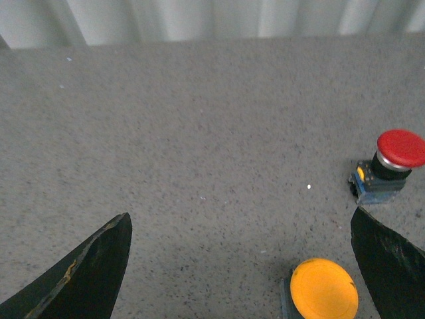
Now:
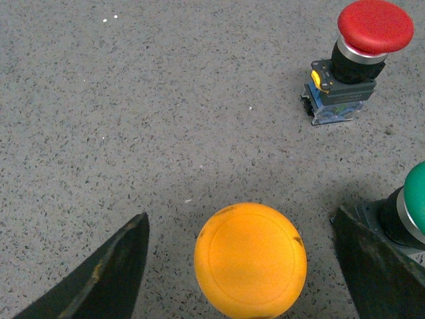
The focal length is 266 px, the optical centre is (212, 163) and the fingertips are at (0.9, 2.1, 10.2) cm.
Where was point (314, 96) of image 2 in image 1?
[358, 183]
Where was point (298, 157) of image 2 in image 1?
[345, 227]
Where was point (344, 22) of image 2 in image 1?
[381, 143]
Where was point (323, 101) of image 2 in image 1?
[365, 188]
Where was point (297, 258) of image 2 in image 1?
[352, 295]
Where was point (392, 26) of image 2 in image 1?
[416, 150]
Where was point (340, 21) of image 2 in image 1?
[378, 142]
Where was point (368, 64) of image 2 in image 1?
[398, 171]
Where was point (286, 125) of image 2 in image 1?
[336, 201]
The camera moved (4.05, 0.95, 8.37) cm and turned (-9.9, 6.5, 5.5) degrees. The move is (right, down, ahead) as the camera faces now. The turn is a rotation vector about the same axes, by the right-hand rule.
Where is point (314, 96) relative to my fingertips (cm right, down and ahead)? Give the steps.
Same point in image 1: (358, 183)
Lens distortion: small
Without the rotation = (358, 183) rotated by (9.9, -6.5, -5.5) degrees = (321, 125)
Parallax in y = 125 - 96 = 29 px
Pixels from centre = 125 - 163 = -38 px
Depth = (focal length * move down - pixels from centre * move ahead) / parallax = (266 * 0.95 - (-38) * 8.37) / 29 = (252.7 - (-318.06)) / 29 = 570.76 / 29 = 19.7 cm
Right of the camera = (x - centre x) * depth / focal length = (314 - 212) * 19.7 / 266 = 7.6 cm
Down from the camera = (y - centre y) * depth / focal length = (96 - 163) * 19.7 / 266 = -5.0 cm
Offset = (right, down, depth) - fingertips = (7.6, -5.0, 19.7) - (0.9, 2.1, 10.2) = (6.7, -7.1, 9.5) cm
Between the fingers? no
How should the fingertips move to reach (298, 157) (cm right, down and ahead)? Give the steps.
Same point in image 1: (345, 227)
Lens distortion: small, but there's too little parallax to triangulate reliably
Depth ≈ 18.8 cm
Right of the camera = (x - centre x) * depth / focal length = (298 - 212) * 18.8 / 266 = 6.1 cm
Down from the camera = (y - centre y) * depth / focal length = (157 - 163) * 18.8 / 266 = -0.4 cm
Offset = (right, down, depth) - fingertips = (6.1, -0.4, 18.8) - (0.9, 2.1, 10.2) = (5.2, -2.5, 8.6) cm
Between the fingers? no
